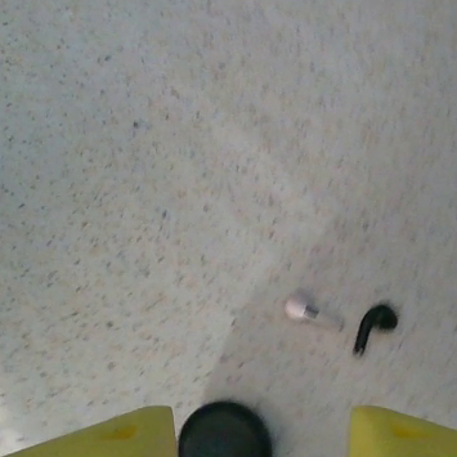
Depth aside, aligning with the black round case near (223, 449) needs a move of 0.016 m to the left and 0.128 m down.
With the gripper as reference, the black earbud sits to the right.
